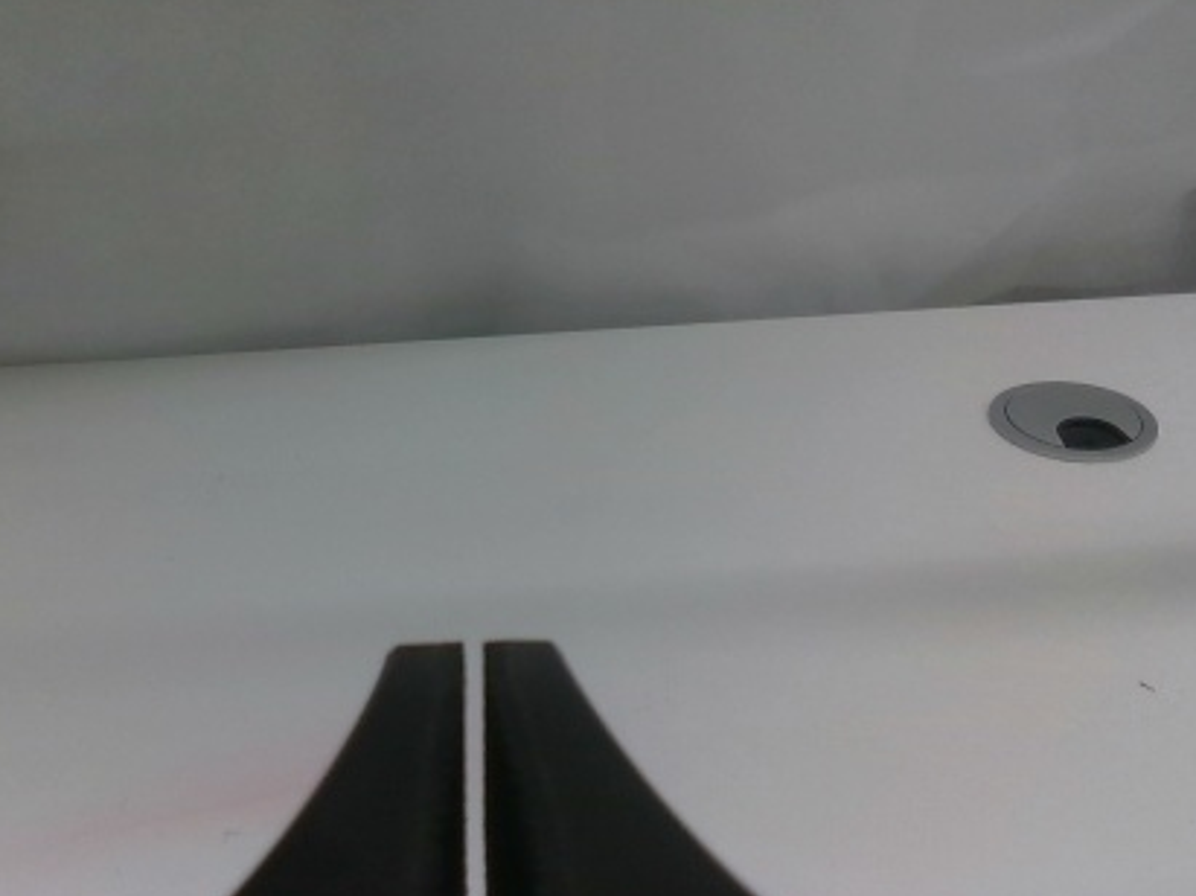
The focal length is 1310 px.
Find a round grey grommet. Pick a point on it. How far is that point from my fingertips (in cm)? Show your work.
Where the fingertips would meet: at (504, 737), depth ≈ 11.9 cm
Round grey grommet: at (1066, 420), depth ≈ 48.2 cm
Forward = object depth − fingertip depth = 48.2 − 11.9 = 36.3 cm
Right of the fingertips ≈ 22.4 cm
Down from the fingertips ≈ -1.9 cm
Distance = √(forward² + right² + down²) = √(36.3² + 22.4² + (-1.9)²) = 42.7 cm
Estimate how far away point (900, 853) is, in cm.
31.8
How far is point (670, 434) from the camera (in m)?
0.495
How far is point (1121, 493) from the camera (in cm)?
44.2
